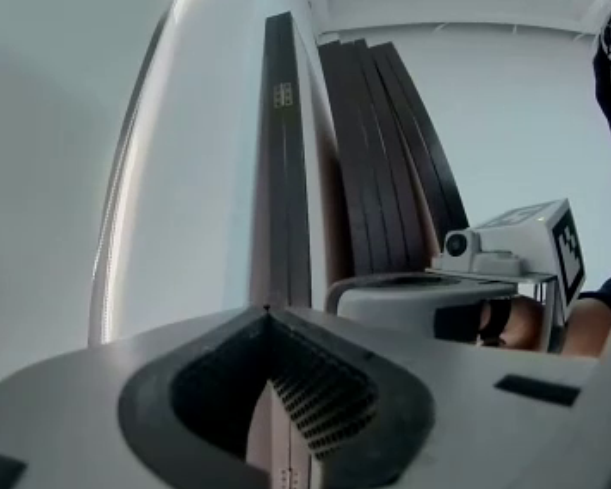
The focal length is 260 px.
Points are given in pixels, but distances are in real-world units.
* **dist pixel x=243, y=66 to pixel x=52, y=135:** 337 mm
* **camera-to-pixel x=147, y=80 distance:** 405 mm
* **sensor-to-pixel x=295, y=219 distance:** 396 mm
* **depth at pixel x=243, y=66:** 367 mm
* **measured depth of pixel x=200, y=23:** 396 mm
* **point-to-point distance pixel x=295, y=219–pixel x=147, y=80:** 433 mm
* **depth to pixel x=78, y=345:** 352 mm
